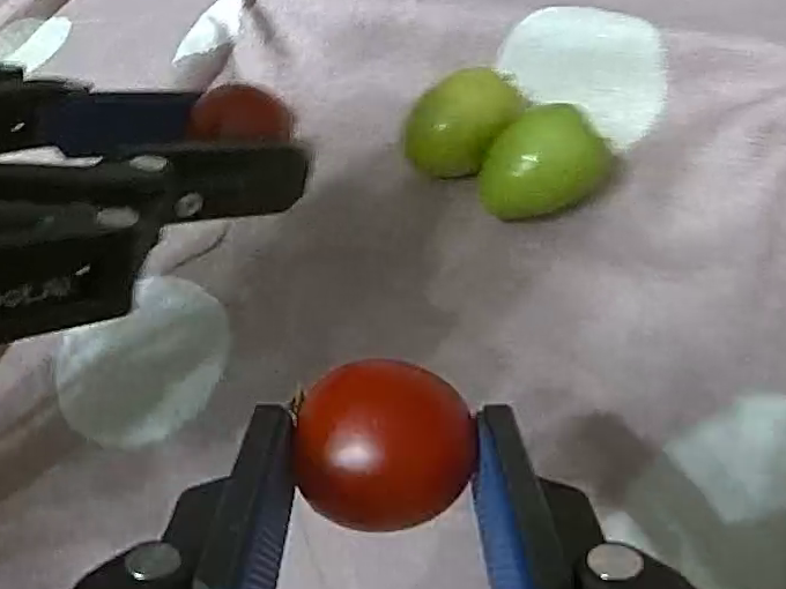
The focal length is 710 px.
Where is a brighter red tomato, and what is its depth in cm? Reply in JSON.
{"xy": [383, 461], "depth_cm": 10.5}
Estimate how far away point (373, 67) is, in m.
0.30
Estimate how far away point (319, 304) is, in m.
0.24
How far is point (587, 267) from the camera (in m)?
0.22
